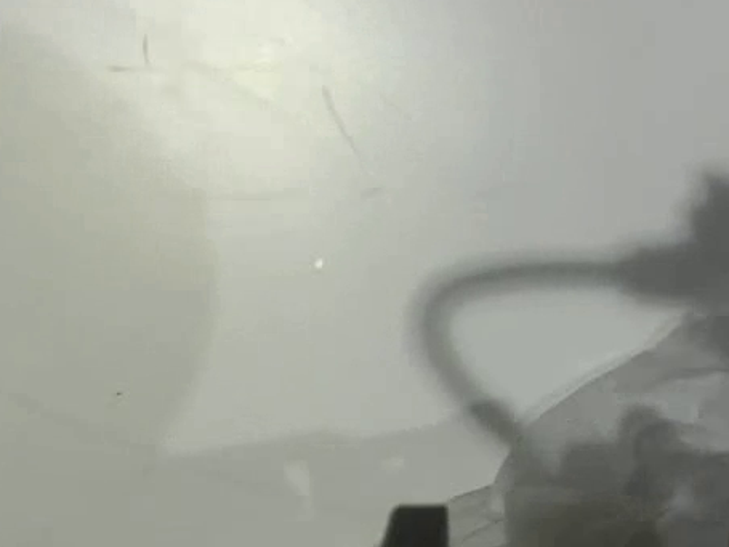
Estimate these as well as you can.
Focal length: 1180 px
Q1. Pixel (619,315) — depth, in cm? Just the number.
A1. 31.8

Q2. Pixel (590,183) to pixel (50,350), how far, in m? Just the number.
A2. 0.155

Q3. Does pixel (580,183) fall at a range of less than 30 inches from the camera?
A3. yes

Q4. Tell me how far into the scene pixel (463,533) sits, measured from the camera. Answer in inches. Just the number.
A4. 12.7

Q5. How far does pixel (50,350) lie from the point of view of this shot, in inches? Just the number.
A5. 13.4

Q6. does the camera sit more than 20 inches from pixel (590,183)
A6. no

